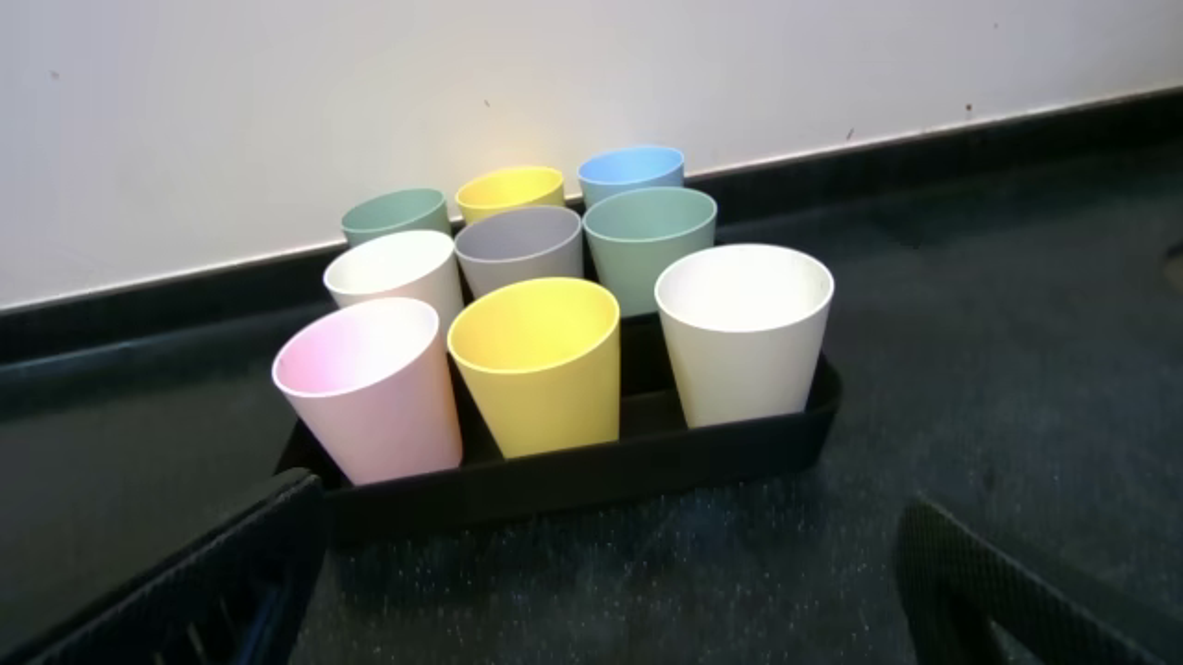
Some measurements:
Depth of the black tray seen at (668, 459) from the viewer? 264 mm
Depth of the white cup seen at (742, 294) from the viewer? 281 mm
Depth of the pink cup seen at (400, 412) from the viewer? 256 mm
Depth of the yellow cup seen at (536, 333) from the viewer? 292 mm
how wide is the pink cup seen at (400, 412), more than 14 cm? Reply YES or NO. NO
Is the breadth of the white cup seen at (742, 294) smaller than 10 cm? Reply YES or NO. YES
